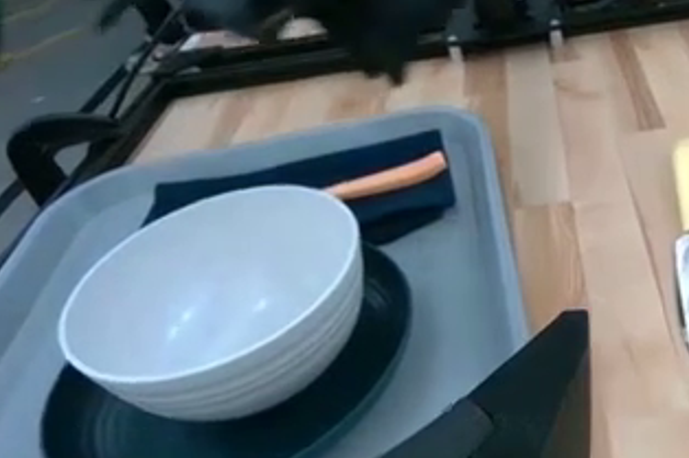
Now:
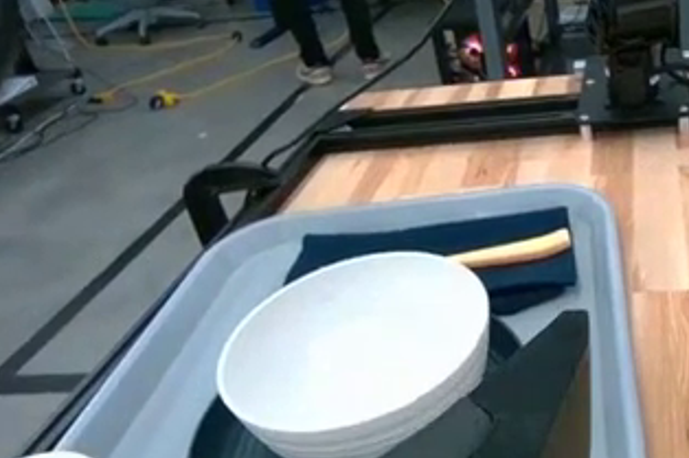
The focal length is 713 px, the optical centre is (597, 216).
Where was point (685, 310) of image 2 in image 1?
[567, 220]
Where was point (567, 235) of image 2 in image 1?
[441, 158]
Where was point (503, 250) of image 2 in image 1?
[376, 179]
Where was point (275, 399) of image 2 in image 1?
[130, 352]
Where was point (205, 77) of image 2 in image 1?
[32, 35]
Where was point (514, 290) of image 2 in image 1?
[390, 218]
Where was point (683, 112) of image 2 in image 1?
[554, 26]
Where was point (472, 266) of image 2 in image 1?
[344, 197]
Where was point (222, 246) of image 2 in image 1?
[62, 204]
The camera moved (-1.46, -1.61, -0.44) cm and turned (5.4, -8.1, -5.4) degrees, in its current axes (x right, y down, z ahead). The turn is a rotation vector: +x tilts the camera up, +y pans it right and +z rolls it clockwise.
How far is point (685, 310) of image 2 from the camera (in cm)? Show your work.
Same point in image 1: (567, 220)
Lens distortion: small
Without the rotation = (567, 220) rotated by (-5.4, 8.1, 5.4) degrees = (665, 290)
Shift in x = 665 - 685 = -20 px
Pixels from centre = 665 - 597 = 68 px
Depth = (focal length * move right - pixels from centre * move ahead) / shift = (713 * (-1.46) - 68 * (-0.44)) / (-20) = (-1040.98 - (-29.92)) / (-20) = -1011.06 / (-20) = 50.6 cm
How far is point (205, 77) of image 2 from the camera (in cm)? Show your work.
Same point in image 1: (32, 35)
Lens distortion: too large to triangulate
Depth by eye: about 392.5 cm
